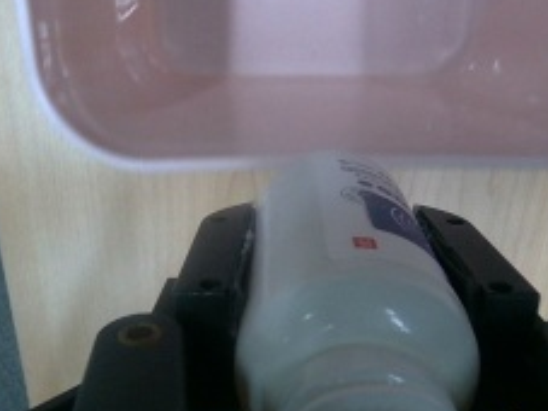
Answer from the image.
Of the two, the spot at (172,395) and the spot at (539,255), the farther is the spot at (539,255).
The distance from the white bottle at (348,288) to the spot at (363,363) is 1.0 centimeters.
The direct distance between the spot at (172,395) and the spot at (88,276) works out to 23.8 centimeters.
